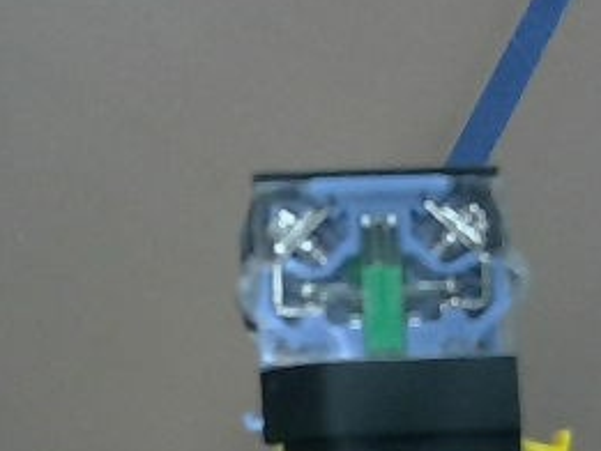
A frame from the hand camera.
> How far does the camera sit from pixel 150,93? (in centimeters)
Close to 22.7 centimeters.
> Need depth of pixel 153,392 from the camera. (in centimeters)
Around 23.0 centimeters.
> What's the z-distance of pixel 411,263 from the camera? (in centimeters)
It's 13.9 centimeters away.
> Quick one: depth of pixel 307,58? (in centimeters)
Approximately 24.1 centimeters.
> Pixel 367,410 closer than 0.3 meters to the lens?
yes
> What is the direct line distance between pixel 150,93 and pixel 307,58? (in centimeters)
I get 3.7 centimeters.
